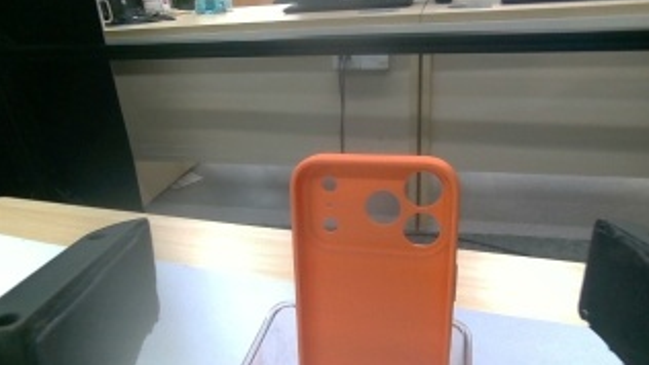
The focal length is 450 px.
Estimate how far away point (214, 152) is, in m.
1.65
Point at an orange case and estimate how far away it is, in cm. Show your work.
Location: (374, 279)
Edges: (296, 301), (452, 301)
Apparent size = 452 - 296 = 156 px
Real size ~ 7.6 cm
Distance = focal length * real size / apparent size = 450 * 7.6 / 156 = 21.9 cm
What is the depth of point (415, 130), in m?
1.43
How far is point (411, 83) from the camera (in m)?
1.36
